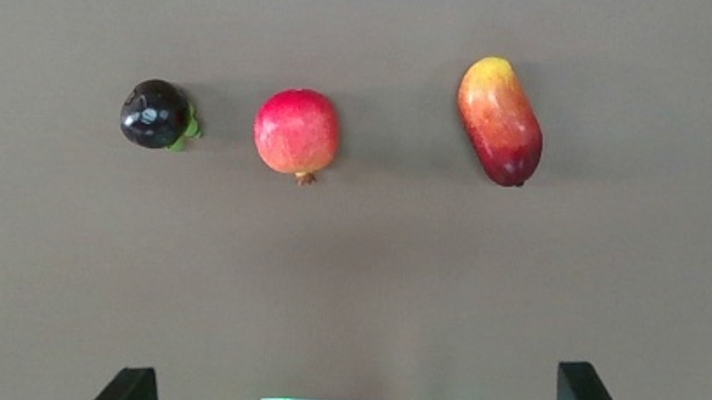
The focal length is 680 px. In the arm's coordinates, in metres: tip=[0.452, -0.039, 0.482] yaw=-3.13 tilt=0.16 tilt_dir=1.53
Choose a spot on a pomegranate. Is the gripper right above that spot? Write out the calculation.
Pomegranate: pixel (297, 133)
Spot straight below the gripper: (398, 60)
Offset right in the image ~ -0.089 m
Offset up in the image ~ -0.053 m
Image right, in the arm's axes = (cos(yaw), sin(yaw)) = (cos(-3.13), sin(-3.13)) = (-1.000, -0.012)
Image up, in the arm's axes = (-sin(yaw), cos(yaw)) = (0.012, -1.000)
Move = offset right * image right + offset up * image up = -0.089 * (-1.000, -0.012) + (-0.053) * (0.012, -1.000) = (0.088, 0.054) m
Target = tip + move = (0.452, -0.039) + (0.088, 0.054) = (0.540, 0.015) m
Distance to move = sqrt(0.088**2 + 0.054**2) = 0.103 m
Lined up (within 0.02 m)? 0.103 >= 0.02, so no
